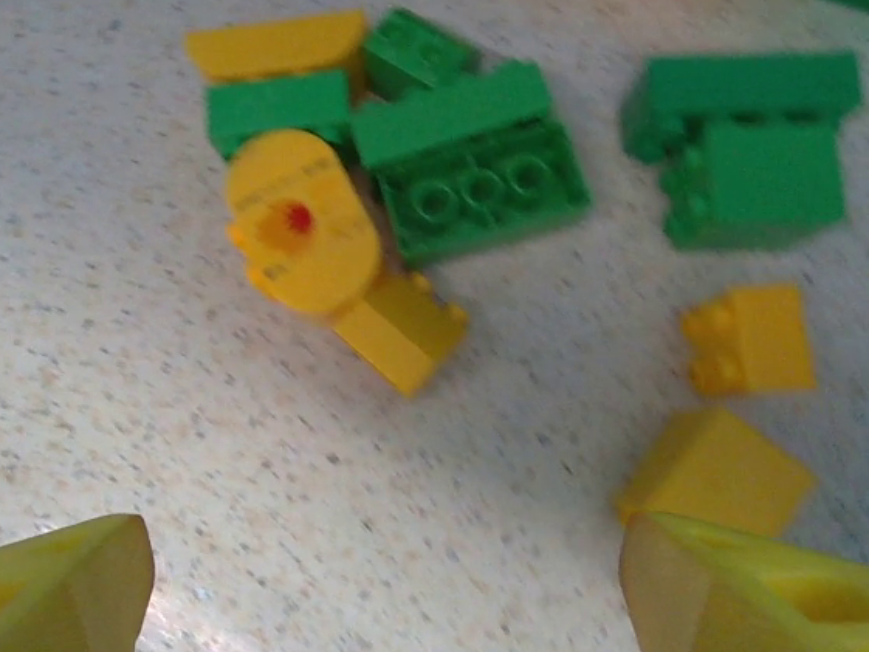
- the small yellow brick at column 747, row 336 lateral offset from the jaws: 105 millimeters to the right
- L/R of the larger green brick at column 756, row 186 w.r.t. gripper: Right
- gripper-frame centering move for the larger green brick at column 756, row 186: 113 millimeters to the right; 28 millimeters up
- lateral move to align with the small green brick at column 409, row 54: 9 millimeters to the right
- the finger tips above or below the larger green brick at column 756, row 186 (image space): Below
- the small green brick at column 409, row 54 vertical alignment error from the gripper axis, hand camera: 62 millimeters up
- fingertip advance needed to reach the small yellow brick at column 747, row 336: 86 millimeters
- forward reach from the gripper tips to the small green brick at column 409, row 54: 152 millimeters
